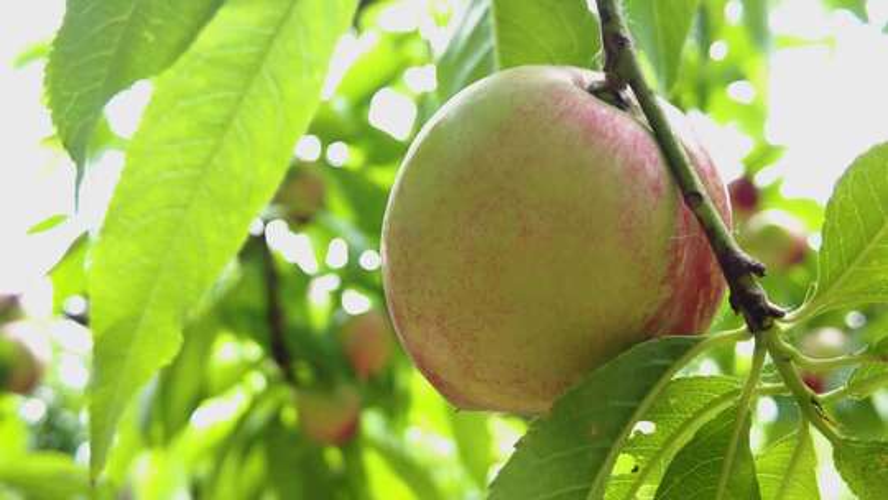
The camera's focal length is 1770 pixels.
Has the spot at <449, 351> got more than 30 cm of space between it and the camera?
Yes.
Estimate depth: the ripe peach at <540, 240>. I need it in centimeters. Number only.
35.0
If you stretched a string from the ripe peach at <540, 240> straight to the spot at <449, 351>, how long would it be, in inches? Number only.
1.2
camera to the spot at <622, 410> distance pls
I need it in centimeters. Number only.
35.8
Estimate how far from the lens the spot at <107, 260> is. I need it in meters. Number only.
0.425
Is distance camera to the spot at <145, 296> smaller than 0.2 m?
No.
